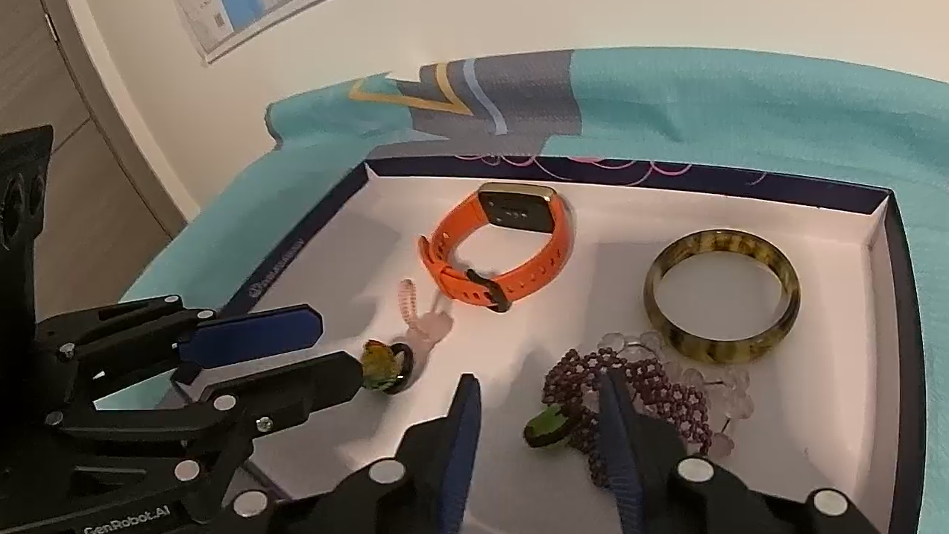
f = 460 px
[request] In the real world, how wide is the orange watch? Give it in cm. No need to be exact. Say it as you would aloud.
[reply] seven centimetres
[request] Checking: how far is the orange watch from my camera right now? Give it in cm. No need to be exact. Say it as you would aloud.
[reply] twenty-two centimetres
